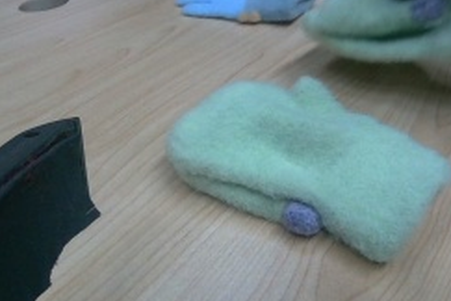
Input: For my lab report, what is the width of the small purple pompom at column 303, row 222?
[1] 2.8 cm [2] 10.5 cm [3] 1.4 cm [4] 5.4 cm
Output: 3
